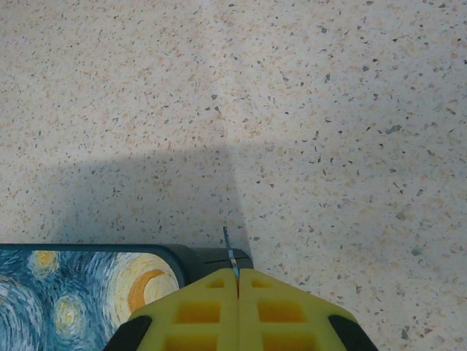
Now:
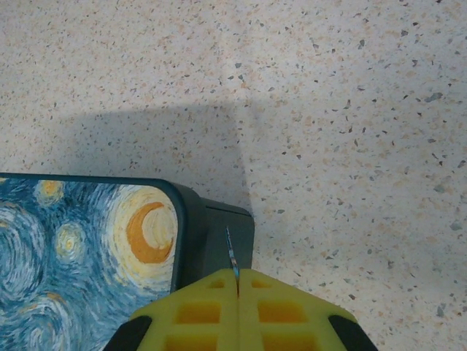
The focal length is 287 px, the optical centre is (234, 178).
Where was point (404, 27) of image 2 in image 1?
[365, 63]
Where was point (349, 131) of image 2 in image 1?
[318, 161]
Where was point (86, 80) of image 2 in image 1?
[70, 110]
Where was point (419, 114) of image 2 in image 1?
[381, 145]
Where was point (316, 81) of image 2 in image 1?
[286, 113]
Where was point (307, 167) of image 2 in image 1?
[280, 196]
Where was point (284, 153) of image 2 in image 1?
[258, 182]
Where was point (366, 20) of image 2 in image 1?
[331, 56]
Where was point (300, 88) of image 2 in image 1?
[272, 120]
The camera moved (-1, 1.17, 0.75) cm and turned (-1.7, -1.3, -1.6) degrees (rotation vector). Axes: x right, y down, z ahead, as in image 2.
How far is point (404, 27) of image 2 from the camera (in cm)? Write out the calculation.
In image 1: (365, 63)
Lens distortion: small
Corrected for the turn = (365, 63) rotated by (1.7, 1.3, 1.6) degrees = (378, 56)
Shift in y = 56 − 27 = 29 px
Pixels from centre = 56 − 178 = -122 px
Depth = (focal length × move down − pixels from centre × move ahead) / shift = (287 × 1.17 − (-122) × 0.75) / 29 = (335.79 − (-91.5)) / 29 = 427.29 / 29 = 14.7 cm
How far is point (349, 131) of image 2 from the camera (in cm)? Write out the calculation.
In image 1: (318, 161)
Lens distortion: small
Corrected for the turn = (318, 161) rotated by (1.7, 1.3, 1.6) degrees = (326, 155)
Shift in y = 155 − 131 = 24 px
Pixels from centre = 155 − 178 = -23 px
Depth = (focal length × move down − pixels from centre × move ahead) / shift = (287 × 1.17 − (-23) × 0.75) / 24 = (335.79 − (-17.25)) / 24 = 353.04 / 24 = 14.7 cm
